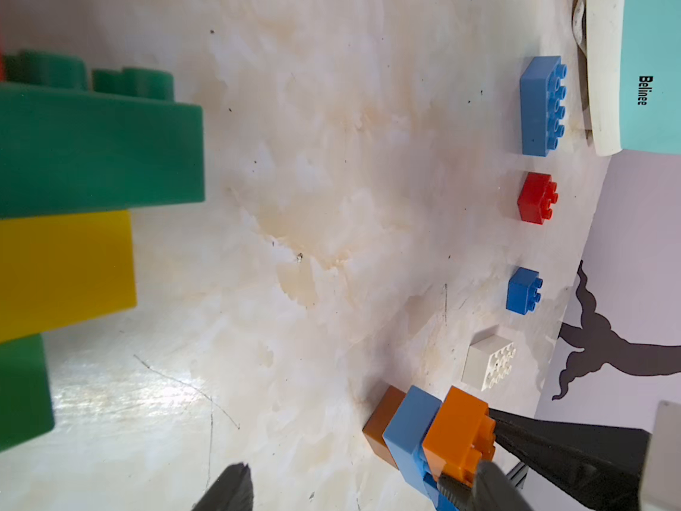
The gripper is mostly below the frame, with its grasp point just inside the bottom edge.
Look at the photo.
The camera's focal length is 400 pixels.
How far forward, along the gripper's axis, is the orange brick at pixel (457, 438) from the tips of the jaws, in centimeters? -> The along-axis distance from the fingertips to the orange brick at pixel (457, 438) works out to 6.8 centimeters.
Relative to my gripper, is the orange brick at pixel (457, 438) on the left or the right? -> Compared with the jaws, the orange brick at pixel (457, 438) is off to the right.
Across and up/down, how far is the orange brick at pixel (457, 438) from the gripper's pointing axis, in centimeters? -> The sideways and vertical offset from the gripper's axis to the orange brick at pixel (457, 438) is 4.7 centimeters right and 6.4 centimeters down.
